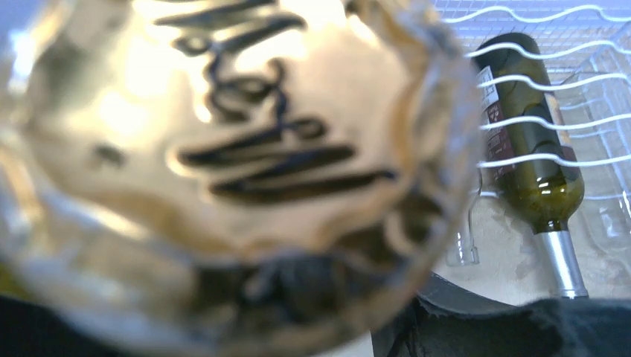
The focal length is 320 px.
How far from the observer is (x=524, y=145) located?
315 millimetres

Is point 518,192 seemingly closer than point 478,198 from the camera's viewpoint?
Yes

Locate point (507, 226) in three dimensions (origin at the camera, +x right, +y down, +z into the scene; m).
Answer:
(0.210, 0.050, 0.356)

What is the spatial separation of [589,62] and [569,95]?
48 mm

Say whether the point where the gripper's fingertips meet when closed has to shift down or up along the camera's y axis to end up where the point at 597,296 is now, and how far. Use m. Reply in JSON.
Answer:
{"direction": "down", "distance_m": 0.095}

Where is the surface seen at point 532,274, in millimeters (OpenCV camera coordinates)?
(227, 99, 338)

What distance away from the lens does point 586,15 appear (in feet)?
1.079

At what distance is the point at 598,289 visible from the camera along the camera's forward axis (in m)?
0.334

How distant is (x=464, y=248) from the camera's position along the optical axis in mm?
342

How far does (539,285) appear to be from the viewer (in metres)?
0.334

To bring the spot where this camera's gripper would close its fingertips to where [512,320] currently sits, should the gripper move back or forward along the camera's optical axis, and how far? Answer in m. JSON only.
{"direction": "back", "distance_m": 0.111}

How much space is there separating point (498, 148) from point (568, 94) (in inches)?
7.13

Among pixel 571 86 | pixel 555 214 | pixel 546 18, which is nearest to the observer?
pixel 555 214

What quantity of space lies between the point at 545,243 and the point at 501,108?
142 millimetres

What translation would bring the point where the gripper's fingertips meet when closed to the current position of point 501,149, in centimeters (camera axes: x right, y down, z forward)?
(19.9, -5.9, 18.6)

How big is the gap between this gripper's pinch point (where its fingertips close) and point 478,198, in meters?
0.290

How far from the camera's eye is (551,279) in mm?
298

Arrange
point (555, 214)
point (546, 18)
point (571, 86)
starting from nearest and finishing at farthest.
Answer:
point (555, 214) → point (546, 18) → point (571, 86)

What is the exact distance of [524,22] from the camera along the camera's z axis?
1.093 ft

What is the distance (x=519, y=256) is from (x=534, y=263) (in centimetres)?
1.7

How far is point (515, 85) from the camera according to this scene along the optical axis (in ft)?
1.092

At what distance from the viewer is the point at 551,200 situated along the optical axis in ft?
0.987

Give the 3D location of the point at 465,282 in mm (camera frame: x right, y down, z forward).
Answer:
(152, 105, 333)

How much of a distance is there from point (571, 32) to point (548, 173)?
0.590ft

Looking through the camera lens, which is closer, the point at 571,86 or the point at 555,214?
the point at 555,214

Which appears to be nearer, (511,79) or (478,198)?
(511,79)
